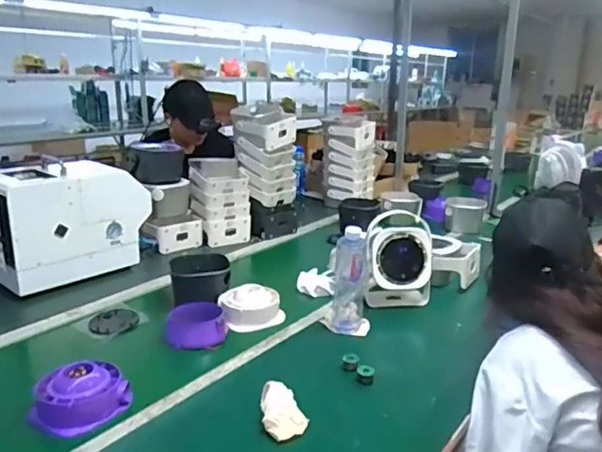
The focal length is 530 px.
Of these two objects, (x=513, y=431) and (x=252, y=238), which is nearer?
(x=513, y=431)

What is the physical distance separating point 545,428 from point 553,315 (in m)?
0.176

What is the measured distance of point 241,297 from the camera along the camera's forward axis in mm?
1221

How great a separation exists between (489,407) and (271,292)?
1.851ft

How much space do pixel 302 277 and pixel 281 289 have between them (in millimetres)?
456

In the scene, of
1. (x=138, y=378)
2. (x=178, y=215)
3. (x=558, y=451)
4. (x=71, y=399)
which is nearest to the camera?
(x=558, y=451)

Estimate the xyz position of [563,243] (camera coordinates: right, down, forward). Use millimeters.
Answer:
(437, 29, 864)

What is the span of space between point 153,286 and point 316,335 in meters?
0.523

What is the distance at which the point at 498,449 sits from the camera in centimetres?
80.9

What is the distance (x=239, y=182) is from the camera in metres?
1.711

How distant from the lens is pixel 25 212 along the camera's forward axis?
1265 millimetres

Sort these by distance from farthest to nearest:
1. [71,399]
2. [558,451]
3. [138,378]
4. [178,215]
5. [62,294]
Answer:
[178,215] → [62,294] → [138,378] → [71,399] → [558,451]

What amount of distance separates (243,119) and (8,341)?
39.76 inches

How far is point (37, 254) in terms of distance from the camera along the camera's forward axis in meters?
1.298

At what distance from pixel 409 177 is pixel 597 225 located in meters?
0.855

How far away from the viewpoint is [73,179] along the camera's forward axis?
4.361 feet

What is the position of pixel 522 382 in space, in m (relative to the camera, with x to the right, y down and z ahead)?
(0.347, 0.244, 0.815)

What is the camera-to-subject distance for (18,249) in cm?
127.2

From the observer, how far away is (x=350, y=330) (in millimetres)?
1154

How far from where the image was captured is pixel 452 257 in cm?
136.8

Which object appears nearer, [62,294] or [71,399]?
[71,399]

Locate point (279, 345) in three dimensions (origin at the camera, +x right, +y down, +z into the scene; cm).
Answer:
(-4.5, 24.9, 110.2)

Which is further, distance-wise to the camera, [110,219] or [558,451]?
[110,219]
